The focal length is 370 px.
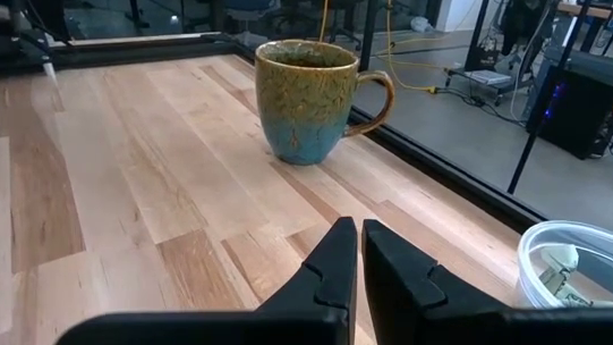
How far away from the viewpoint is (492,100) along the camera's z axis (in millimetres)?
3111

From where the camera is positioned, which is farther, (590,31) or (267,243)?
(590,31)

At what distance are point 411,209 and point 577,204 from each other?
1970 millimetres

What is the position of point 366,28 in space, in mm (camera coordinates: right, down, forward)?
(558, -1322, 3348)

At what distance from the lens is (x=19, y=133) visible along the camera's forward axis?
1.393ft

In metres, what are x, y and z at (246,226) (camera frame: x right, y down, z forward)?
(-0.050, 0.045, 0.316)

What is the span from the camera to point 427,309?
2.27 inches

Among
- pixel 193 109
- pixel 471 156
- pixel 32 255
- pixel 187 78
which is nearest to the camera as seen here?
pixel 32 255

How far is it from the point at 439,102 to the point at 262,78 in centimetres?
291.8

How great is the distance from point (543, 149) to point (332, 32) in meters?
2.324

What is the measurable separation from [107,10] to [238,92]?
12.248 ft

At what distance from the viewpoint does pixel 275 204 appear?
34.3 cm

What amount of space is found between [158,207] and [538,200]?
2.021 m

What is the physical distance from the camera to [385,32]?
4.191 meters

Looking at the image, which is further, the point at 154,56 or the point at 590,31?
the point at 590,31

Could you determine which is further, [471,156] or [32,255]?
[471,156]

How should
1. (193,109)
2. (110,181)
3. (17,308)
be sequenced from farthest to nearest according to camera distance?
1. (193,109)
2. (110,181)
3. (17,308)

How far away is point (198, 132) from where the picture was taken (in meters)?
0.454

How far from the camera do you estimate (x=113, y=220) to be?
1.025 feet

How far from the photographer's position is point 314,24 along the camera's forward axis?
11.735 feet

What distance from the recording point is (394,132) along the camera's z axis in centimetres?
45.1

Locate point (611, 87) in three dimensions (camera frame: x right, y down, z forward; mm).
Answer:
(1821, -505, 2067)

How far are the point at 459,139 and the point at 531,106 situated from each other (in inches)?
29.00
